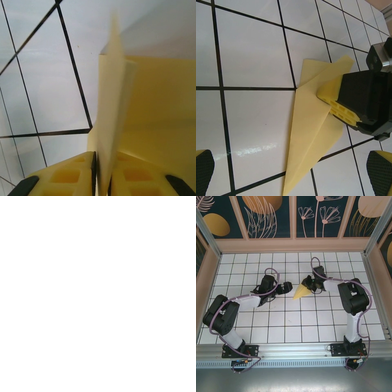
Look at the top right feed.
Let me know the depth of the plane at x=311, y=134. Answer in m. Return JSON.
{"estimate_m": 0.216}

Tell me the distance between the point at x=247, y=105 and the plane at x=311, y=134. Answer in m. Return JSON.
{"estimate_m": 0.094}

What's the straight distance from the point at x=340, y=81 over to the point at x=326, y=189 in m? Return JSON.
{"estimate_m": 0.142}

how far the point at x=236, y=102 from the point at x=381, y=72
Answer in m. Return JSON.
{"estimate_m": 0.169}

Find the distance between the point at x=366, y=89 and the camera. Answer in m. Return JSON.
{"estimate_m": 0.183}

Depth reading at the point at x=326, y=189 in m? Return JSON.
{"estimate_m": 0.213}

How much extra distance from the camera does the point at x=381, y=72 have compared with the point at x=376, y=182 in m? Return JSON.
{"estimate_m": 0.108}

